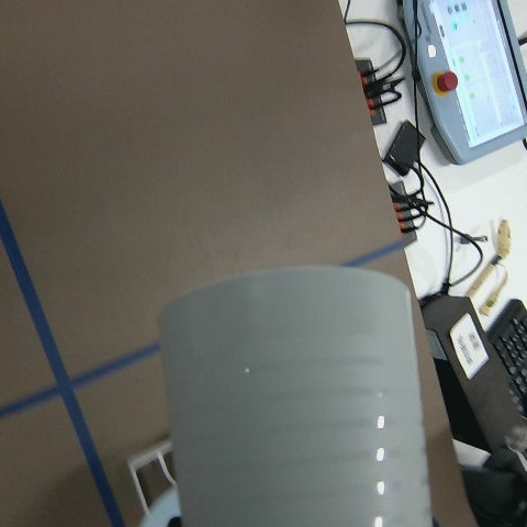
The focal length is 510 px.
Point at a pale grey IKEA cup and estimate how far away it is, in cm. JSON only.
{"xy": [291, 362], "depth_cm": 10.4}
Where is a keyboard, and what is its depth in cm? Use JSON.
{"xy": [513, 335], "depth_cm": 83.7}
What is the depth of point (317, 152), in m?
0.547
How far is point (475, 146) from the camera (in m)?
0.777
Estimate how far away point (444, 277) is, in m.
0.782
